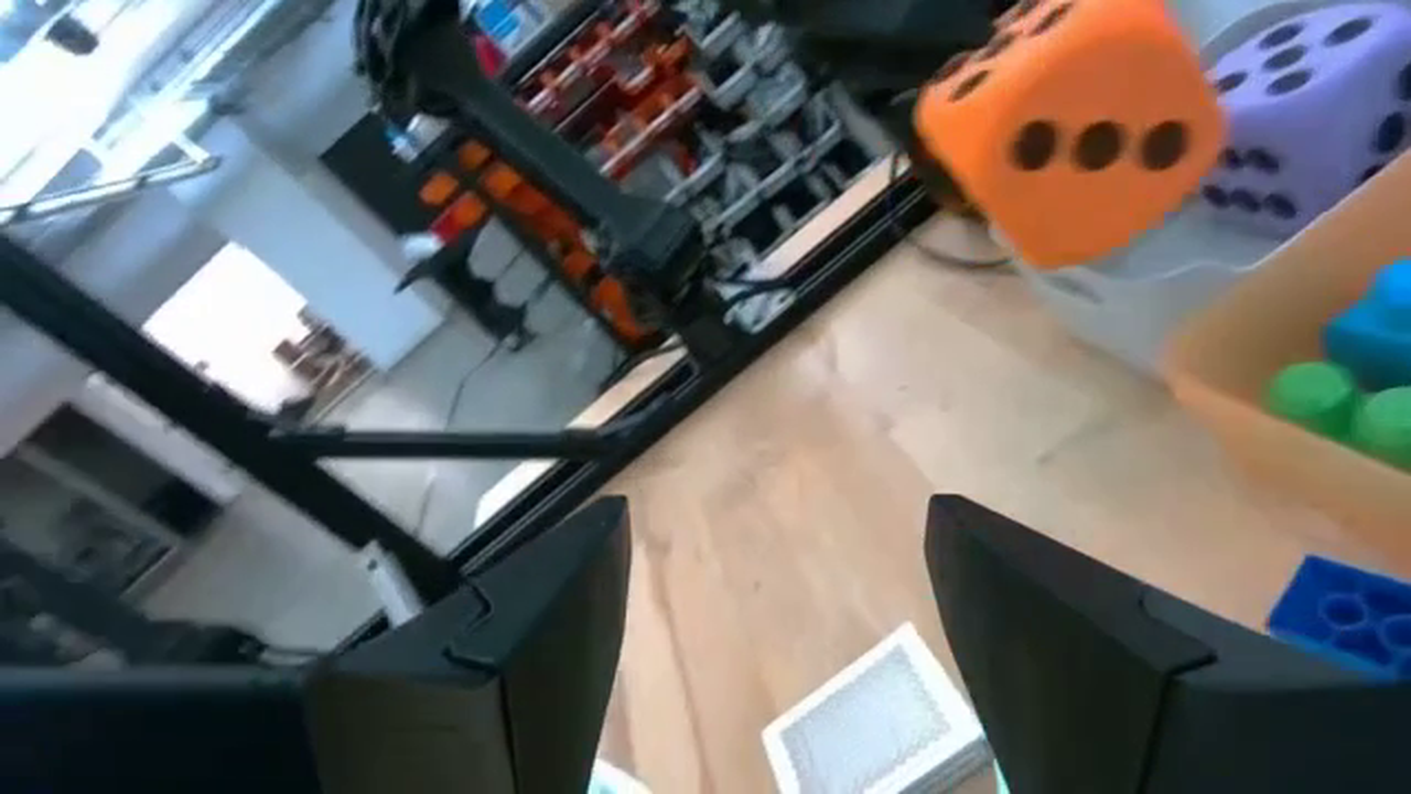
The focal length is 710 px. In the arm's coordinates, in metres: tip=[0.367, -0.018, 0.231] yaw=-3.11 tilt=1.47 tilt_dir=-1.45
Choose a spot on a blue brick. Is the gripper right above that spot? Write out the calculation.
Blue brick: at (1370, 331)
Spot straight below the gripper: below the image
Gap right in the image ≈ 0.163 m
Gap up in the image ≈ 0.158 m
Image right, in the arm's axes = (cos(yaw), sin(yaw)) = (cos(-3.11), sin(-3.11)) = (-1.000, -0.032)
Image up, in the arm's axes = (-sin(yaw), cos(yaw)) = (0.032, -1.000)
Move = gap right × image right + gap up × image up = 0.163 × (-1.000, -0.032) + 0.158 × (0.032, -1.000) = (-0.158, -0.163) m
Goal = tip + move = (0.367, -0.018) + (-0.158, -0.163) = (0.209, -0.181) m
Distance to move = √((-0.158)² + (-0.163)²) = 0.227 m
Lined up (within 0.02 m)? 0.227 ≥ 0.02, so no
